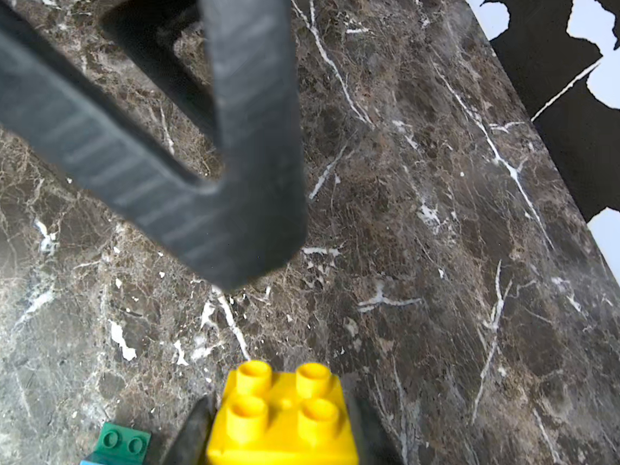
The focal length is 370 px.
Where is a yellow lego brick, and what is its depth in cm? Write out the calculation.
Position in the image: (280, 447)
Opposite edges: (209, 439), (354, 441)
Apparent size = √((354 - 209)² + (441 - 439)²) = 145 px
Physical size ≈ 3.1 cm
Depth = focal length · physical size / apparent size = 370 · 3.1 / 145 = 7.9 cm
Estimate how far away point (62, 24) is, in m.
0.381
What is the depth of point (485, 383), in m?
0.347
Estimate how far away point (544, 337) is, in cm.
38.8
